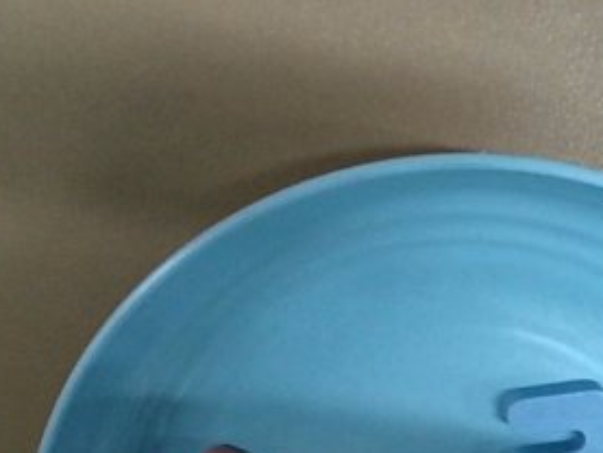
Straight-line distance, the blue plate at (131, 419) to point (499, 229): 0.094 m.
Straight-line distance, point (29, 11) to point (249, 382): 0.096 m.
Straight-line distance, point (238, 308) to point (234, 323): 0.004 m.
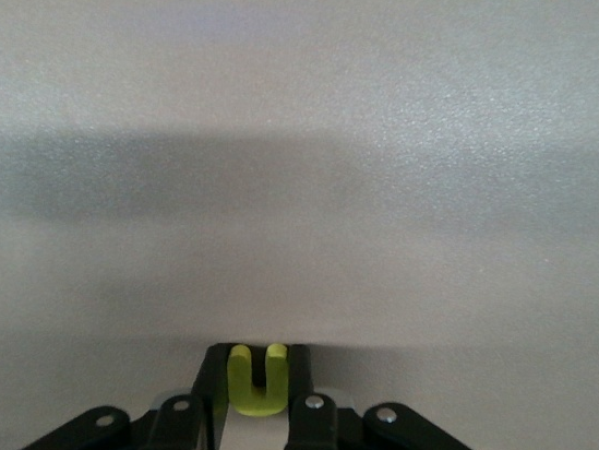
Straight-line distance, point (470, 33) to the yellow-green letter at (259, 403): 0.145 m.
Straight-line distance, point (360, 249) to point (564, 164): 0.075 m.
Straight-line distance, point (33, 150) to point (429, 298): 0.150 m.
